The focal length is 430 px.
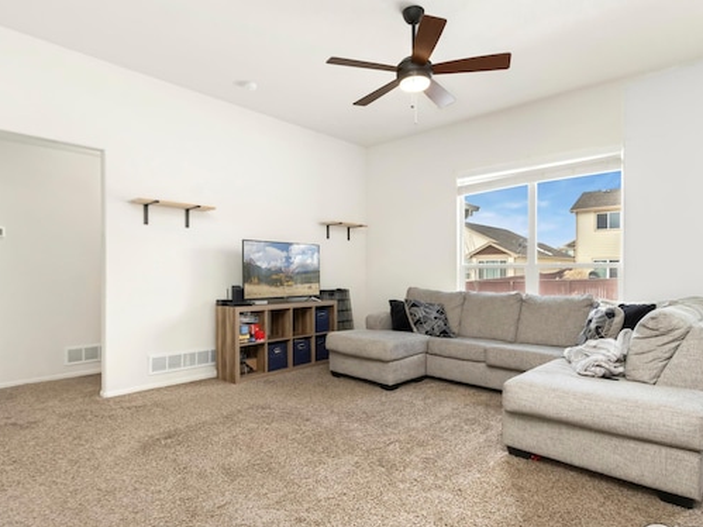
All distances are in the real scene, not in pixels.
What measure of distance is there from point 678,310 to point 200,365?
4001 millimetres

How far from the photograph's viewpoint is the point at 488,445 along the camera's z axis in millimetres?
2586

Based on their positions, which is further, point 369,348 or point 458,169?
point 458,169

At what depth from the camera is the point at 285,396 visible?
3.67 m

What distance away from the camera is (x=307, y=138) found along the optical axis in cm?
544

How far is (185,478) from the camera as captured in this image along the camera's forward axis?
2.19 meters

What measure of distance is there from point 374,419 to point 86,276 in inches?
142

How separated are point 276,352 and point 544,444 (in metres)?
2.91

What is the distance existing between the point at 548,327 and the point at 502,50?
2.45 meters

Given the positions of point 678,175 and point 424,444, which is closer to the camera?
point 424,444

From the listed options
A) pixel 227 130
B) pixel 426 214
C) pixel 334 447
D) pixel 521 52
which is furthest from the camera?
pixel 426 214

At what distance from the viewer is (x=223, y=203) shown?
4.59 metres

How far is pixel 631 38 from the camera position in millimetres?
3258

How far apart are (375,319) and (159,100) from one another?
3.06 m

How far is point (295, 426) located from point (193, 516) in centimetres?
114

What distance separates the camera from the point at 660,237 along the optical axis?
3704 millimetres

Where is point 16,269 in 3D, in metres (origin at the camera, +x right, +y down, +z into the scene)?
(-3.32, 0.07, 4.26)

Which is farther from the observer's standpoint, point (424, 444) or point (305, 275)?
point (305, 275)

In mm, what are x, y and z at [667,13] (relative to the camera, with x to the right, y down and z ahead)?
(2146, -1694, 2935)

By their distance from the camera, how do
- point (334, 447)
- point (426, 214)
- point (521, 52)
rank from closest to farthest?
point (334, 447) → point (521, 52) → point (426, 214)

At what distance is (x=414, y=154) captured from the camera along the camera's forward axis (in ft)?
18.4

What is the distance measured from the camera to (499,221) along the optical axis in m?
4.99

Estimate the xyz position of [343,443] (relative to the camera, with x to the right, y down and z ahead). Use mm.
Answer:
(-51, 1129, 2636)
